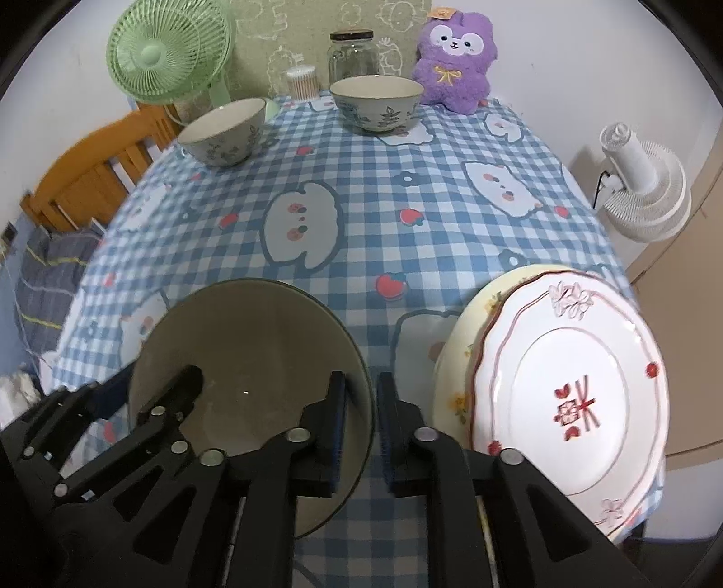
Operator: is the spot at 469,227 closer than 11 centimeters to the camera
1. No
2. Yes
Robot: 1.
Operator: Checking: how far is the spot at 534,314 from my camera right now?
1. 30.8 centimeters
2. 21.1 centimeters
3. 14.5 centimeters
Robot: 3.
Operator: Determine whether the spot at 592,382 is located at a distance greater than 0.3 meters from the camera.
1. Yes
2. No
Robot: 2.
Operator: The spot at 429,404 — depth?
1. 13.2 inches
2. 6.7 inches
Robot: 2.
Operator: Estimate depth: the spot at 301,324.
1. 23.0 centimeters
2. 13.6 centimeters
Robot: 2.
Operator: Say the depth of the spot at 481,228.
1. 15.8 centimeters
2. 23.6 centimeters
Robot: 2.
